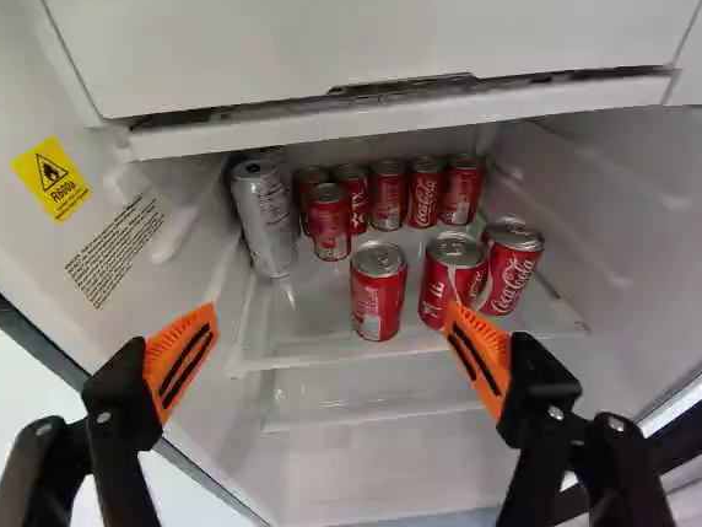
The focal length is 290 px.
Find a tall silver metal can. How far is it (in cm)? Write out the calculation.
Location: (269, 221)
Endpoints: (252, 159), (285, 274)
Span in the image = √((285 − 252)² + (274 − 159)²) = 120 px
True span ≈ 15.9 cm
Depth = focal length × true span / span in the image = 290 × 15.9 / 120 = 38.4 cm
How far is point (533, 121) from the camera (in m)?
0.362
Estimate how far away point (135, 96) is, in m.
0.152
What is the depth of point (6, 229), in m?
0.115
